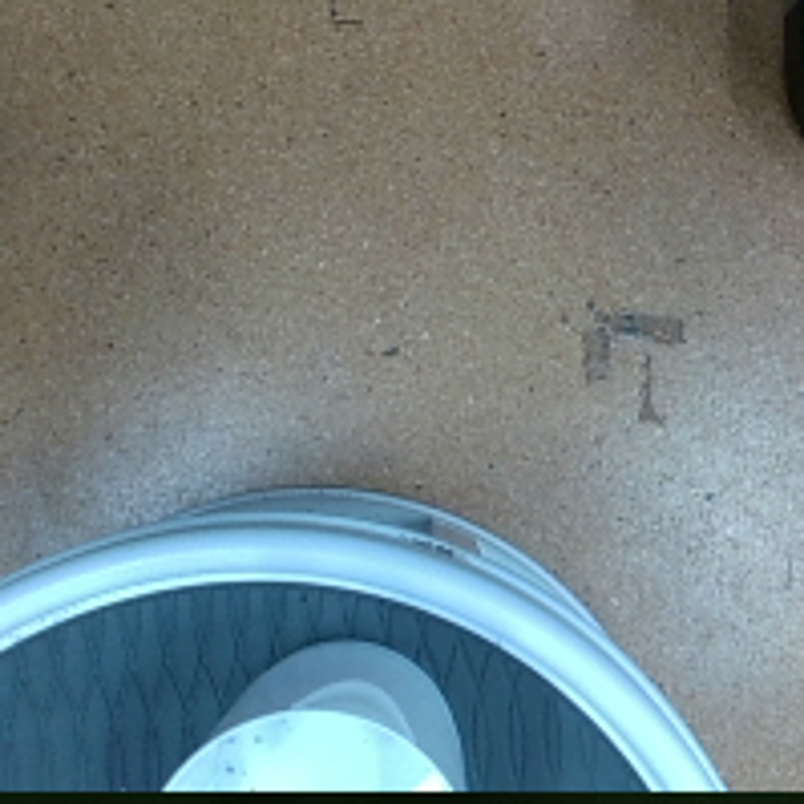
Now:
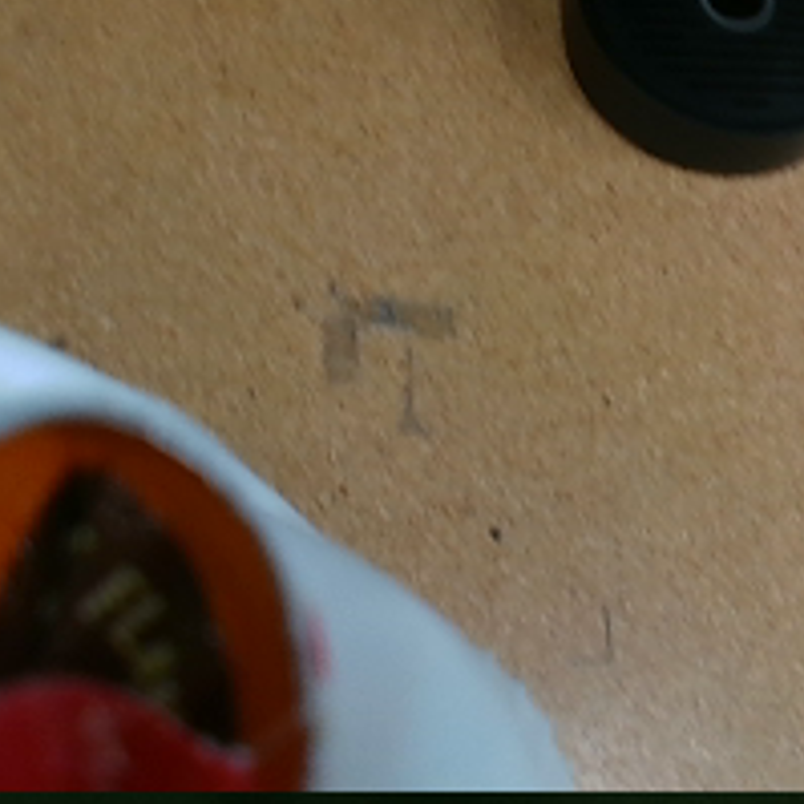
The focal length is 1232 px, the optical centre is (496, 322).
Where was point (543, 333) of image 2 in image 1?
[752, 340]
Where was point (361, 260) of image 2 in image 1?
[612, 281]
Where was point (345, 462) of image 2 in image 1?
[601, 443]
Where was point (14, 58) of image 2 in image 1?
[344, 114]
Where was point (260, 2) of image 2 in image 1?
[530, 49]
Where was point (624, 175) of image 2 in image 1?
out of view
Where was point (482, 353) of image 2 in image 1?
[704, 357]
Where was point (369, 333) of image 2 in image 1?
[618, 341]
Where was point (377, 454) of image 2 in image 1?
[625, 437]
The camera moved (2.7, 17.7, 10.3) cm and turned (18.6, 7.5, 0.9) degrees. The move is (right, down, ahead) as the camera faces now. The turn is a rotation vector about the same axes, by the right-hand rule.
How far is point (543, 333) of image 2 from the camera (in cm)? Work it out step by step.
In image 1: (752, 340)
Lens distortion: small
Without the rotation = (752, 340) rotated by (-18.6, -7.5, -0.9) degrees = (600, 750)
Shift in y = 750 - 333 = 417 px
Pixels from centre = 750 - 322 = 428 px
Depth = (focal length * move down - pixels from centre * move ahead) / shift = (1232 * 17.7 - 428 * 10.3) / 417 = (21806.4 - 4408.4) / 417 = 17398 / 417 = 41.7 cm
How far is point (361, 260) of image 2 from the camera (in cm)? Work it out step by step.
In image 1: (612, 281)
Lens distortion: small
Without the rotation = (612, 281) rotated by (-18.6, -7.5, -0.9) degrees = (453, 691)
Shift in y = 691 - 260 = 431 px
Pixels from centre = 691 - 322 = 369 px
Depth = (focal length * move down - pixels from centre * move ahead) / shift = (1232 * 17.7 - 369 * 10.3) / 431 = (21806.4 - 3800.7) / 431 = 18005.7 / 431 = 41.8 cm
